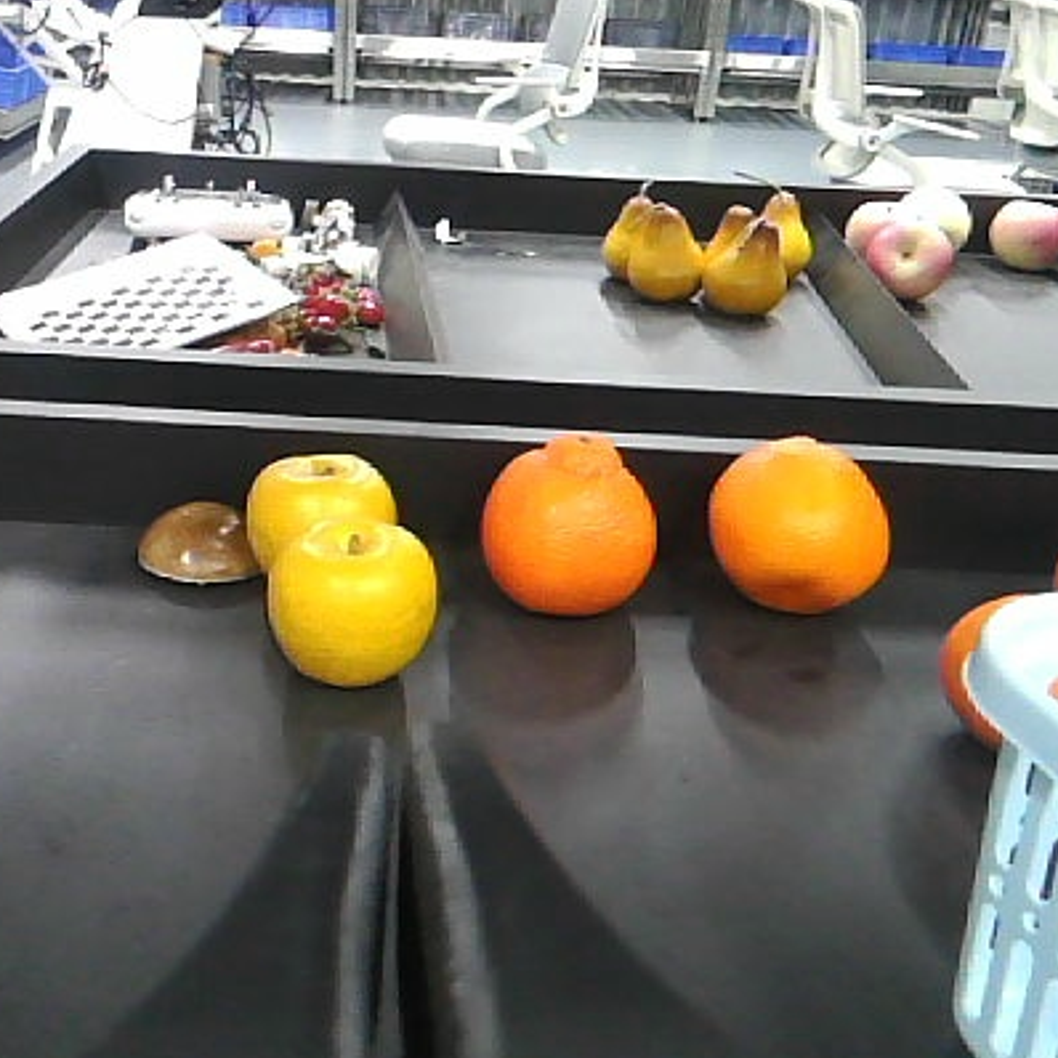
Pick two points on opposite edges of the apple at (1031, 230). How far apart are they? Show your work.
Actual size ≈ 7.5 cm
Edges: (1031, 200), (1031, 269)
Size in pixels = 269 − 200 = 69 px
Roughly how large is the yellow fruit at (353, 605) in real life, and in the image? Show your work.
Actual size ≈ 8.4 cm
Edges: (353, 519), (353, 687)
Size in pixels = 687 − 519 = 168 px
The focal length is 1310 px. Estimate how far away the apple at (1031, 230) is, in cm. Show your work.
Distance from the camera = focal length × actual size / size in pixels = 1310 × 7.5 / 69 = 142.4 cm
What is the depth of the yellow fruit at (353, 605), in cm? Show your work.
Distance from the camera = focal length × actual size / size in pixels = 1310 × 8.4 / 168 = 65.5 cm
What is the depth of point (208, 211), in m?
1.341
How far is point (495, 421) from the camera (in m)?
0.890
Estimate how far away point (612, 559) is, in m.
0.692
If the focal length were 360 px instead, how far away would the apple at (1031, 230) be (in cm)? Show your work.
Distance from the camera = focal length × actual size / size in pixels = 360 × 7.5 / 69 = 39.1 cm
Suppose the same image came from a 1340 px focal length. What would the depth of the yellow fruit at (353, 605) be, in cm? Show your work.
Distance from the camera = focal length × actual size / size in pixels = 1340 × 8.4 / 168 = 67.0 cm
